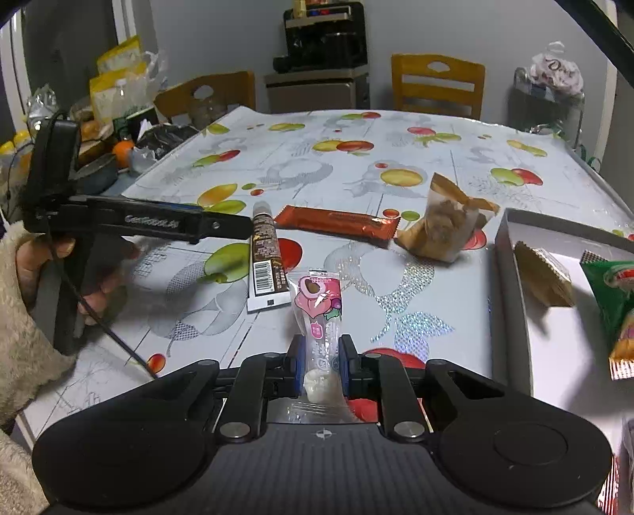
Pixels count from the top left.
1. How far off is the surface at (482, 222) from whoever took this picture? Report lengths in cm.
20.3
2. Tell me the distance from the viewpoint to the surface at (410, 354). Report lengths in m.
0.177
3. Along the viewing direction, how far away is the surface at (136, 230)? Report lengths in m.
0.153
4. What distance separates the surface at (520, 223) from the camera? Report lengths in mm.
222
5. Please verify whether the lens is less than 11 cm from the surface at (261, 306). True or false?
False.
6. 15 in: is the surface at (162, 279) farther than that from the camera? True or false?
False.
